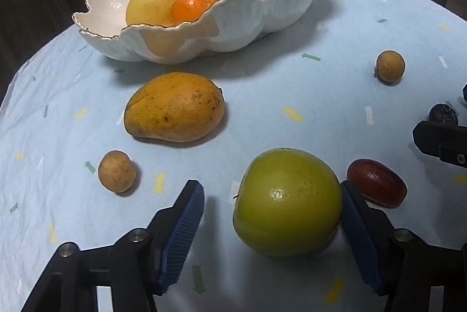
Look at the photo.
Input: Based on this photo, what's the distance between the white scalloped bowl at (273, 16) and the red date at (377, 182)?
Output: Around 5.1 in, point to point.
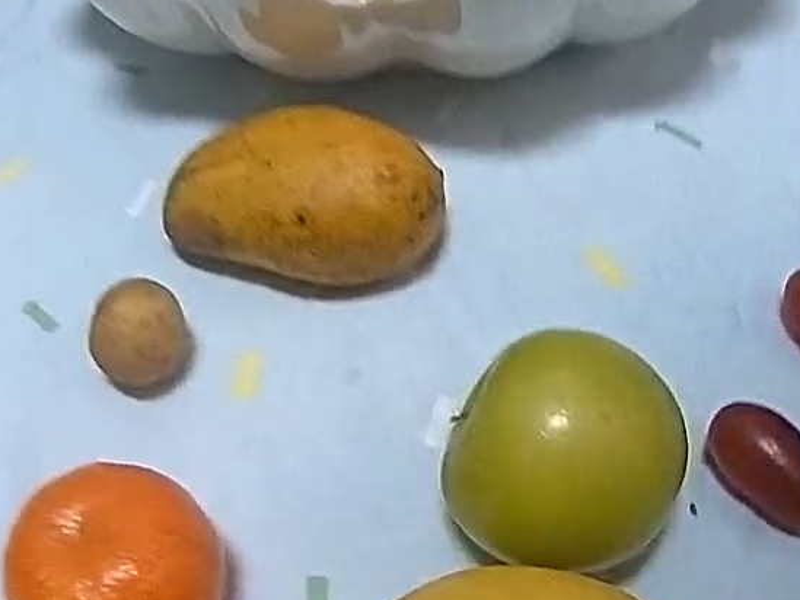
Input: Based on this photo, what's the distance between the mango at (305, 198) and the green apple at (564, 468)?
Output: Around 3.8 in, point to point.
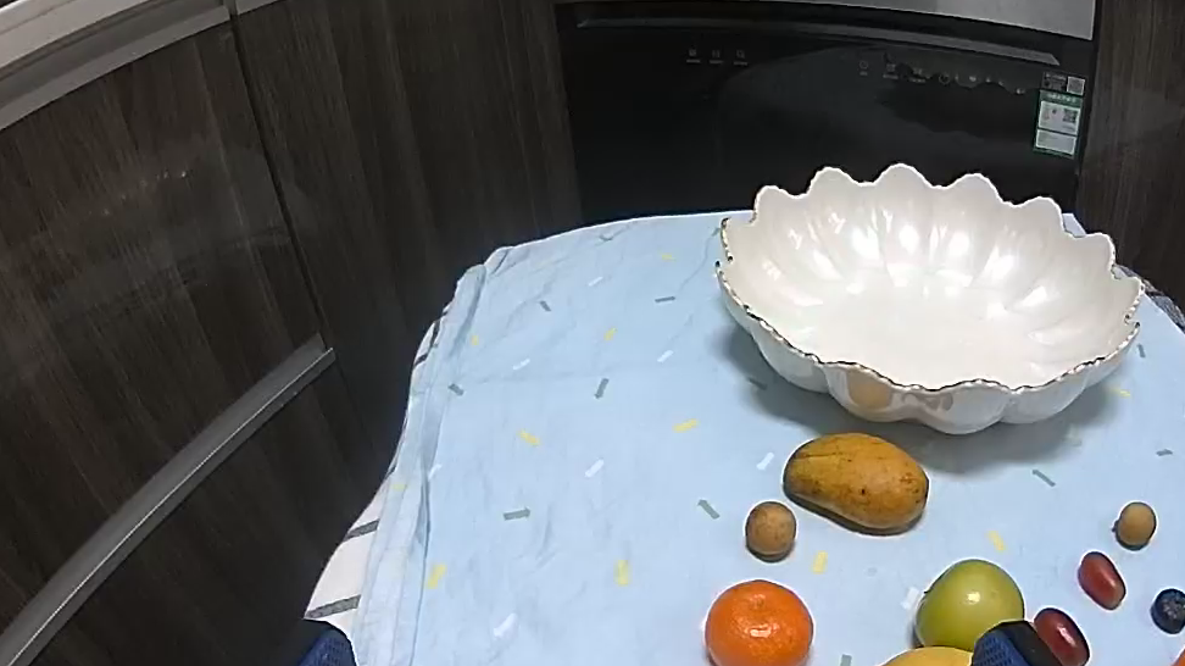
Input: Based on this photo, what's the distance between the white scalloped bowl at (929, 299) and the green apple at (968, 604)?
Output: Around 11.8 in, point to point.
